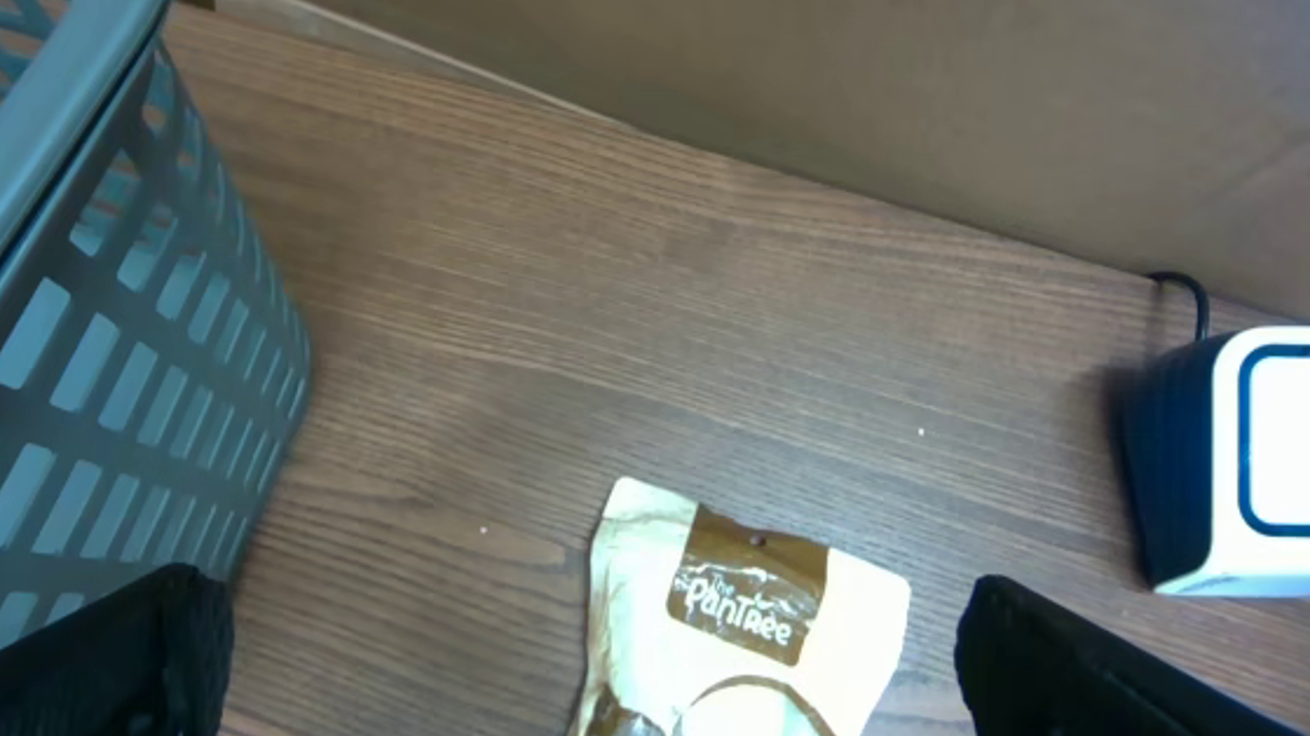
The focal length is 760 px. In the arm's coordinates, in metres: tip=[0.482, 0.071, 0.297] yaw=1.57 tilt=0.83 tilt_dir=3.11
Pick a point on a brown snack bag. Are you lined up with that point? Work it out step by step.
Brown snack bag: pixel (748, 622)
Where the gripper would land, going straight down: (562, 635)
Error right in the picture: about 0.087 m
Error up in the picture: about 0.006 m
Picture right, in the arm's axes = (cos(yaw), sin(yaw)) = (cos(1.57), sin(1.57)) = (0.001, 1.000)
Picture up, in the arm's axes = (-sin(yaw), cos(yaw)) = (-1.000, 0.001)
Move = error right * picture right + error up * picture up = 0.087 * (0.001, 1.000) + 0.006 * (-1.000, 0.001) = (-0.006, 0.087) m
Target = tip + move = (0.482, 0.071) + (-0.006, 0.087) = (0.476, 0.158) m
Length of the move = sqrt((-0.006)^2 + 0.087^2) = 0.087 m
Lined up (within 0.02 m)? 0.087 >= 0.02, so no
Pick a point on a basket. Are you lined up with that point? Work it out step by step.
Basket: pixel (76, 355)
Where the gripper would land, going straight down: (562, 635)
Error right in the picture: about -0.125 m
Error up in the picture: about 0.064 m
Picture right, in the arm's axes = (cos(yaw), sin(yaw)) = (cos(1.57), sin(1.57)) = (0.001, 1.000)
Picture up, in the arm's axes = (-sin(yaw), cos(yaw)) = (-1.000, 0.001)
Move = error right * picture right + error up * picture up = -0.125 * (0.001, 1.000) + 0.064 * (-1.000, 0.001) = (-0.064, -0.125) m
Target = tip + move = (0.482, 0.071) + (-0.064, -0.125) = (0.418, -0.054) m
Length of the move = sqrt((-0.064)^2 + (-0.125)^2) = 0.140 m
Lined up (within 0.02 m)? 0.140 >= 0.02, so no
